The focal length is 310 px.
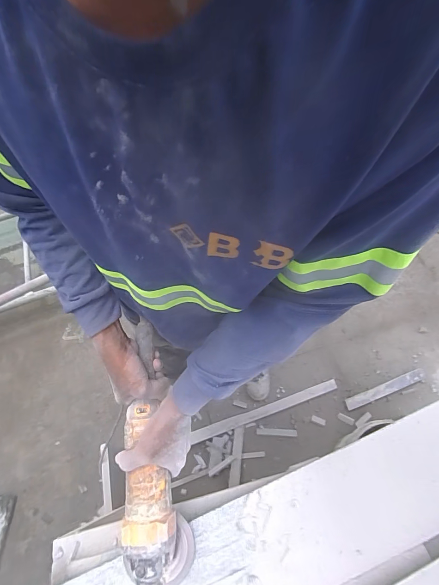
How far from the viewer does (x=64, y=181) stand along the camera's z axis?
23.1 centimetres

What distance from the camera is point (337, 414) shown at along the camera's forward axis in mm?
1245

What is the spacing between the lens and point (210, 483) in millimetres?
1165

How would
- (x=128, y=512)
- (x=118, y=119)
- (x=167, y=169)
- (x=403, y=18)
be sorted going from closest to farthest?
(x=403, y=18) < (x=118, y=119) < (x=167, y=169) < (x=128, y=512)

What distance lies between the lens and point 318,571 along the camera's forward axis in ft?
1.49

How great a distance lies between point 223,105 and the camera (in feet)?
0.51

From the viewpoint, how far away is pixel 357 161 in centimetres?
16.3

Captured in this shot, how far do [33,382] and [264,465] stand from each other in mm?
1093

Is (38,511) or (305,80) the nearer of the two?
(305,80)

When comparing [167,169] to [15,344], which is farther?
[15,344]

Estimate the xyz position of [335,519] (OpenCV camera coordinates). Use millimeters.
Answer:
(182, 355, 479)

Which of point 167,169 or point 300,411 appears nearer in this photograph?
point 167,169

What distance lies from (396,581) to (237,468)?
840mm

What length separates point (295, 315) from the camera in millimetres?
343

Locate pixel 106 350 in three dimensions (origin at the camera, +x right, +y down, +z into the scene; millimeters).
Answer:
(-162, 83, 438)

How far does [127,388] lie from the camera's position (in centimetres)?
44.1

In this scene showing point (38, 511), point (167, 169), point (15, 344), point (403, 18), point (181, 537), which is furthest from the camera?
point (15, 344)

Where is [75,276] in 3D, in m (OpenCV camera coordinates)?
(-0.196, -0.022, 0.416)

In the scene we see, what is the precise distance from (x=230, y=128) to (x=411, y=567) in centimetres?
63.2

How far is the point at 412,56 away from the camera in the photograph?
5.05 inches

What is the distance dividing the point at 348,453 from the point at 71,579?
489mm

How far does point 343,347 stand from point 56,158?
1359mm

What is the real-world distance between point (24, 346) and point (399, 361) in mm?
1770
